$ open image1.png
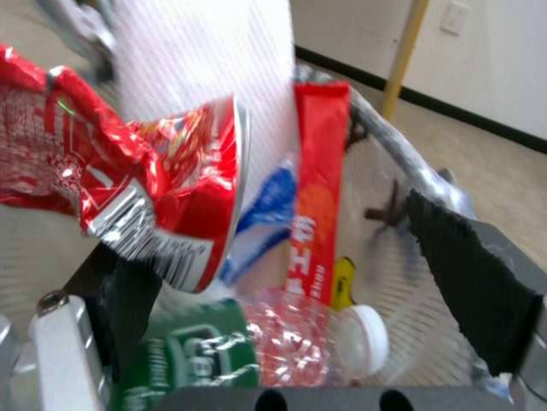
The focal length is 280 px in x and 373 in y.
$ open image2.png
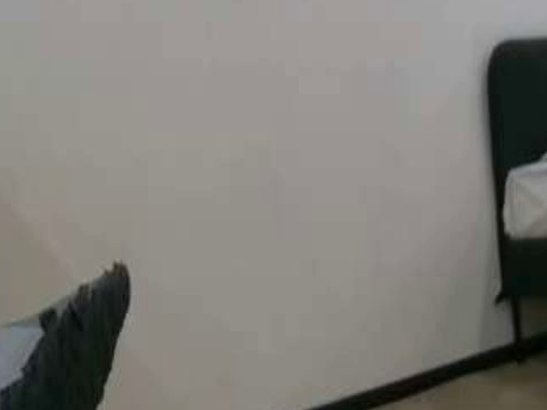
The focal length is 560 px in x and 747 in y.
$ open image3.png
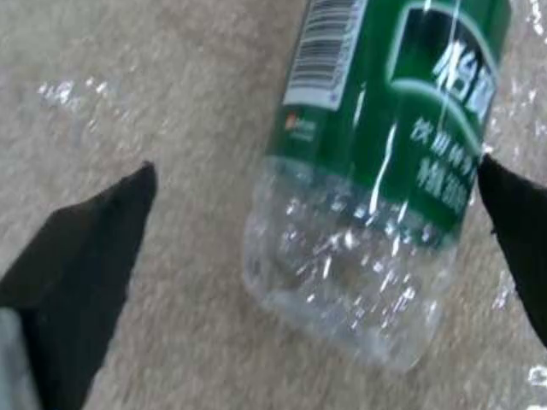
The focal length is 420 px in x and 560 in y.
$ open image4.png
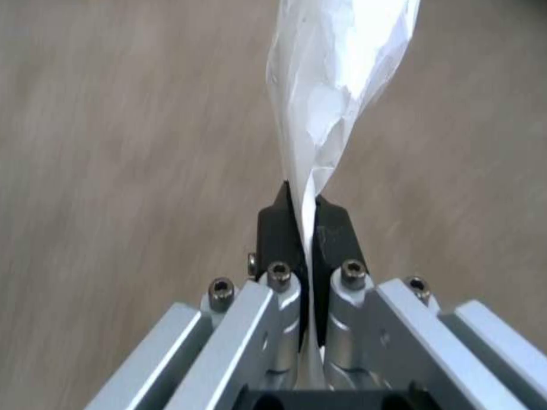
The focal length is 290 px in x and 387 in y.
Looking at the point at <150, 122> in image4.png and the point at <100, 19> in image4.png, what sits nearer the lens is the point at <150, 122> in image4.png.
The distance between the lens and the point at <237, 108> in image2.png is 5.4 feet.
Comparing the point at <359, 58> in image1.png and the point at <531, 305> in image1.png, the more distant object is the point at <359, 58> in image1.png.
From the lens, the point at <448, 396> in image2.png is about 5.5 feet away.
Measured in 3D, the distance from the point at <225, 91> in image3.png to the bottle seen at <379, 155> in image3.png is 0.3 feet.
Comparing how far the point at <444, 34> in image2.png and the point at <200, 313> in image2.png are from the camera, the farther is the point at <444, 34> in image2.png.
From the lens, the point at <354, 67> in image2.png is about 5.9 feet away.
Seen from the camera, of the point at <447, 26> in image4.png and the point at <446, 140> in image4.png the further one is the point at <447, 26> in image4.png.
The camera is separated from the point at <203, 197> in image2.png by 5.3 feet.
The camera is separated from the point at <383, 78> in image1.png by 4.9 feet.
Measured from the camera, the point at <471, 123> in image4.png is 2.2 feet away.
